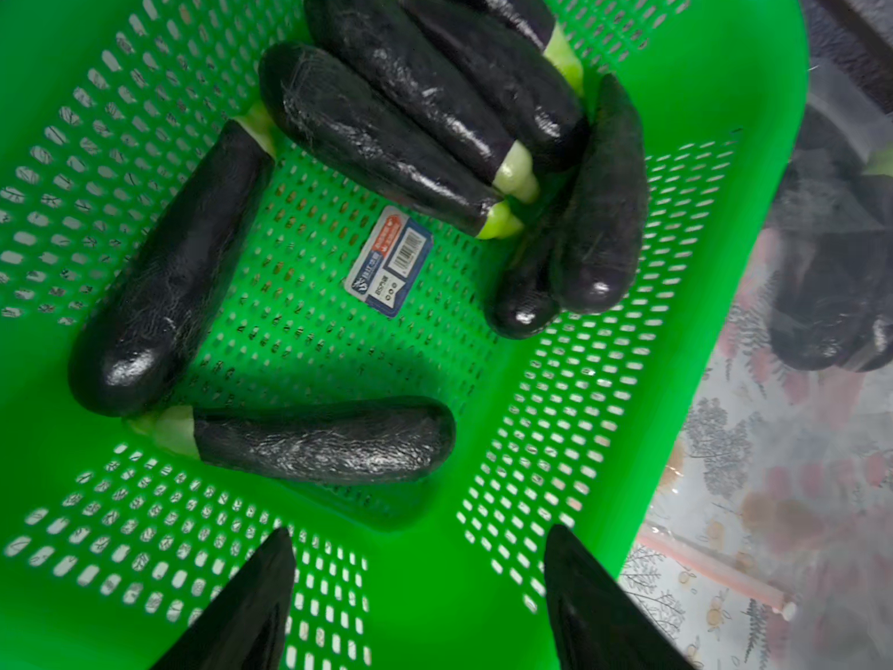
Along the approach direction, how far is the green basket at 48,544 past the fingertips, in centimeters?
2.2 centimeters
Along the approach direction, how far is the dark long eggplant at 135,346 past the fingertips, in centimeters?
7.6 centimeters
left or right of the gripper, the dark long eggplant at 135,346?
left
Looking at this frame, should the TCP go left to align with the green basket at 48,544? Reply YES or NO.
YES
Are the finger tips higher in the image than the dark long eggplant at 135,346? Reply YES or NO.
NO
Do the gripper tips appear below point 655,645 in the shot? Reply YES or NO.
NO
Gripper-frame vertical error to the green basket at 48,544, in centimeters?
3.2 centimeters down
